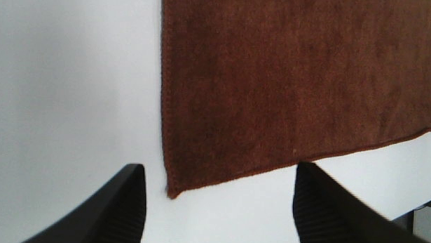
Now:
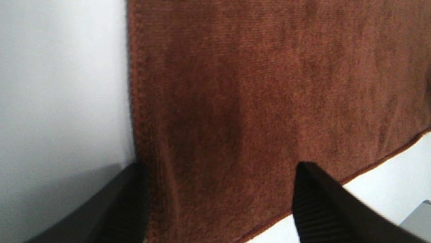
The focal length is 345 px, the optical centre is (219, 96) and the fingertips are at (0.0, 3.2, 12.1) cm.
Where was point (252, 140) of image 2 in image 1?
[255, 98]
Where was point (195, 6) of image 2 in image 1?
out of view
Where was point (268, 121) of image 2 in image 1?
[269, 85]
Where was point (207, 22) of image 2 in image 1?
[220, 2]
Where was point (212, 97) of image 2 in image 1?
[223, 59]
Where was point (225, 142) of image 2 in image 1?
[232, 95]
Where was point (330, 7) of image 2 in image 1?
[328, 1]
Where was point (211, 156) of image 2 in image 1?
[220, 104]
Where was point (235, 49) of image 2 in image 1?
[241, 25]
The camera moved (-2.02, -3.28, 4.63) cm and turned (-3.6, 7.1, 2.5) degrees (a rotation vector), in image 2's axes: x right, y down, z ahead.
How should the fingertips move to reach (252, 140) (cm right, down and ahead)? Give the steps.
In image 1: (255, 98)
Lens distortion: small
With the camera's turn undone = (255, 98) rotated by (3.6, -7.1, -2.5) degrees = (212, 76)
Shift in y = 76 − 140 = -64 px
Pixels from centre = 76 − 96 = -20 px
Depth = (focal length × move down − pixels from centre × move ahead) ÷ shift = (345 × (-3.28) − (-20) × 4.63) ÷ (-64) = (-1131.6 − (-92.6)) ÷ (-64) = -1039 ÷ (-64) = 16.2 cm
Right of the camera = (x − centre x) × depth ÷ focal length = (252 − 219) × 16.2 ÷ 345 = 1.5 cm
Down from the camera = (y − centre y) × depth ÷ focal length = (140 − 96) × 16.2 ÷ 345 = 2.1 cm
From the fingertips = (right, down, depth) − fingertips = (1.5, 2.1, 16.2) − (0.0, 3.2, 12.1) = (1.5, -1.1, 4.1) cm
Between the fingers? no
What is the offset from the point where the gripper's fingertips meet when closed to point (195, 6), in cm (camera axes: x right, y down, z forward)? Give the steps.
In image 1: out of view, so can't triangulate
Estimated depth ≈ 13.0 cm
Right of the camera = (x − centre x) × depth ÷ focal length = (195 − 219) × 13.0 ÷ 345 = -0.9 cm
Down from the camera = (y − centre y) × depth ÷ focal length = (6 − 96) × 13.0 ÷ 345 = -3.4 cm
From the fingertips = (right, down, depth) − fingertips = (-0.9, -3.4, 13.0) − (0.0, 3.2, 12.1) = (-0.9, -6.6, 0.9) cm
Between the fingers? no
